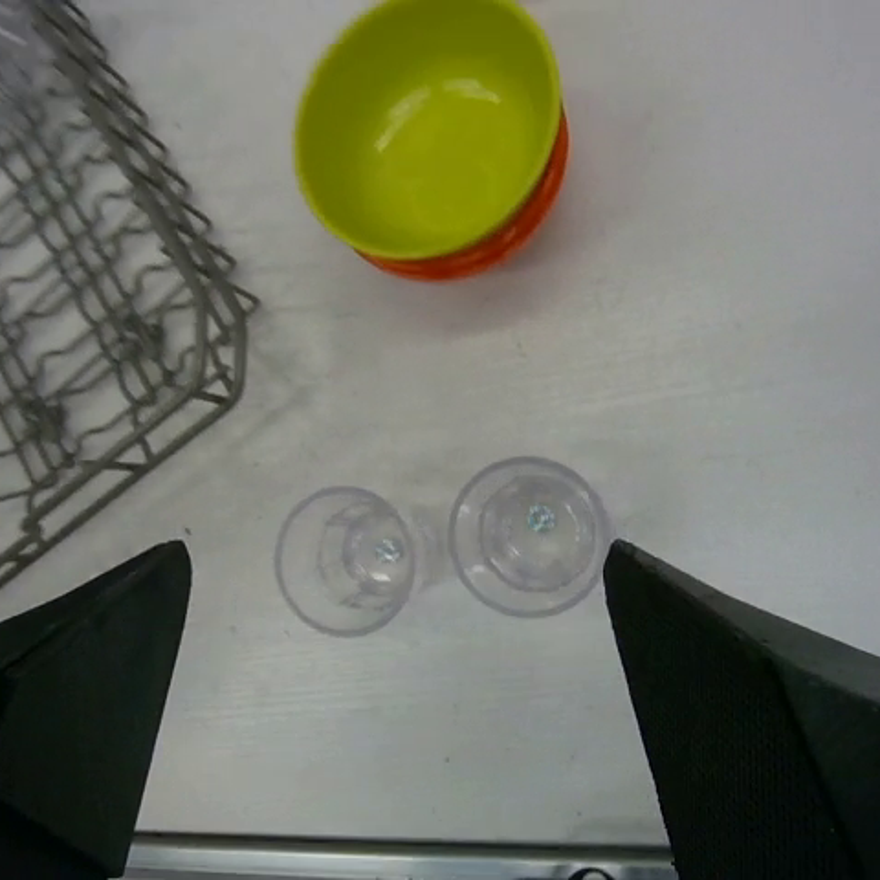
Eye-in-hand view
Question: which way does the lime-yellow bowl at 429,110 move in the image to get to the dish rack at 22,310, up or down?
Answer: down

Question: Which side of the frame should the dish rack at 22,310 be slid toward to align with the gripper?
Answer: right

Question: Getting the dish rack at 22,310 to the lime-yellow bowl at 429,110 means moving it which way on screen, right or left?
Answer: right

